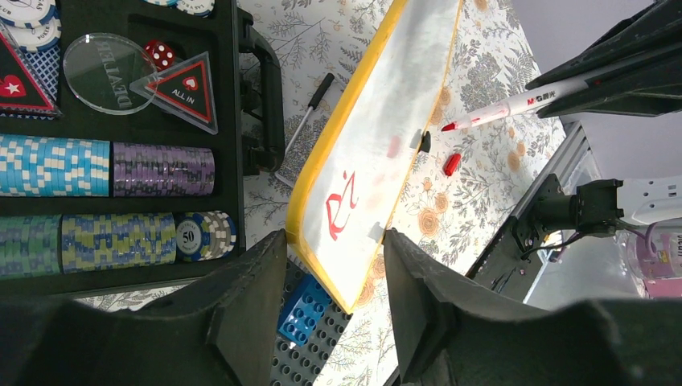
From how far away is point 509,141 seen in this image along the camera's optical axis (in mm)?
637

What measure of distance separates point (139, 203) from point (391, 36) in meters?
0.211

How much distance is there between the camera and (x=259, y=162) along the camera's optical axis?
332 mm

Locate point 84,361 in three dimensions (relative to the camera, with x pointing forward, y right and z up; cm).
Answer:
(3.6, -2.7, -1.7)

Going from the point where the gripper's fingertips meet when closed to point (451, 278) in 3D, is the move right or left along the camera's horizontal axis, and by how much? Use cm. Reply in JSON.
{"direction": "right", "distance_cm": 3.1}

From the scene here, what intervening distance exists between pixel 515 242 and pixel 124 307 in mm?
579

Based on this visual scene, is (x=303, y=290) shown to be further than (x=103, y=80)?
Yes

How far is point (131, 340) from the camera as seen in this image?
4.3cm

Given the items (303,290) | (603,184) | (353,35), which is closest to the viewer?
(303,290)

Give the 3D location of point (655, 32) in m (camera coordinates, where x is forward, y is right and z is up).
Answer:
(0.156, 0.143, 0.075)

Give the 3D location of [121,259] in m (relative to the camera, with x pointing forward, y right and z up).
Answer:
(0.235, -0.152, -0.043)

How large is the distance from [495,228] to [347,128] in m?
0.504

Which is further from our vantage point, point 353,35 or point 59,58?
point 353,35

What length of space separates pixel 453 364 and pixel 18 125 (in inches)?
11.35

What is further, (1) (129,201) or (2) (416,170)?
(2) (416,170)

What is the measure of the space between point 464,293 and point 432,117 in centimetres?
47.8

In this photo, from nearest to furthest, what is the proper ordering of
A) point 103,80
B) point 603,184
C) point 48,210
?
point 48,210, point 103,80, point 603,184

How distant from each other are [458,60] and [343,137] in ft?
1.666

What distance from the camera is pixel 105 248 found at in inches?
8.96

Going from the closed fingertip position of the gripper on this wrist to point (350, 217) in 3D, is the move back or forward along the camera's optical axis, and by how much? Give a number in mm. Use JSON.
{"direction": "forward", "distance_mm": 72}

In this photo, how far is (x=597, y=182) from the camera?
55.5 centimetres

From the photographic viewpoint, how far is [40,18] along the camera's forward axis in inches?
9.22

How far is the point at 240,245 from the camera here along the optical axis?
11.36 inches

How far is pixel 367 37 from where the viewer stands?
0.468m

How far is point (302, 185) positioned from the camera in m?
0.137

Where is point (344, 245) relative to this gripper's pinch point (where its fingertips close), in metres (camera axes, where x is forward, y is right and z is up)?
(0.083, 0.003, -0.014)

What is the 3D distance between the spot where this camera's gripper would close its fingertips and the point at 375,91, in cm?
8.0
